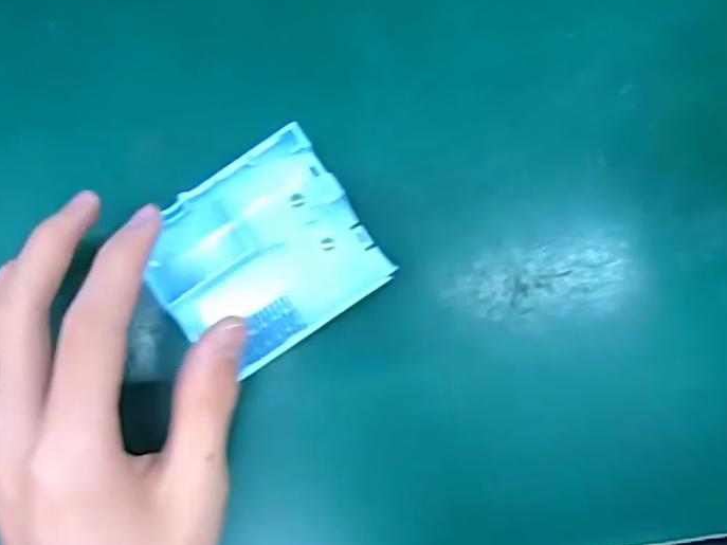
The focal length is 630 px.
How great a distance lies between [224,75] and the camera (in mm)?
261

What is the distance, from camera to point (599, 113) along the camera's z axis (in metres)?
0.278

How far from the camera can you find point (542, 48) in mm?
277

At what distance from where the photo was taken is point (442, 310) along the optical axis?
30.0 cm

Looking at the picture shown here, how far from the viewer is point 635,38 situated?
27.7 cm

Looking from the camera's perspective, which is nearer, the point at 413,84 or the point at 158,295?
the point at 158,295

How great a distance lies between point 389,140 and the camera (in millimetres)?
283

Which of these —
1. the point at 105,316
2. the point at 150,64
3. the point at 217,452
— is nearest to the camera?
the point at 105,316

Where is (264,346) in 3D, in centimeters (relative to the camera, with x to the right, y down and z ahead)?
(-3.9, 2.8, 23.9)

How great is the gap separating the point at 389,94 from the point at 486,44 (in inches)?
1.75

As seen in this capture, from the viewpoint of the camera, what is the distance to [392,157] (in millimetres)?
284

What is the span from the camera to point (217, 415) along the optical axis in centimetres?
20.7

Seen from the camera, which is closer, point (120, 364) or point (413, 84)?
point (120, 364)

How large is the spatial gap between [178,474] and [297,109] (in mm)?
157

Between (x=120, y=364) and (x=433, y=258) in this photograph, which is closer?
(x=120, y=364)

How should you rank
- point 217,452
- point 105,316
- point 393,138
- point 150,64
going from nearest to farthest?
point 105,316, point 217,452, point 150,64, point 393,138

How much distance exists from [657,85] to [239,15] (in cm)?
17.3

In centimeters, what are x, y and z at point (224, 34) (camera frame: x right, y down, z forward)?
(-6.0, -10.2, 26.2)

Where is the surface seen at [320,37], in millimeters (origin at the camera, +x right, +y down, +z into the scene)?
(-20, -101, 271)

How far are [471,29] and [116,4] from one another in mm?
151

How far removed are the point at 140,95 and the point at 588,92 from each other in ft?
0.612

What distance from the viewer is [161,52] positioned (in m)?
0.257
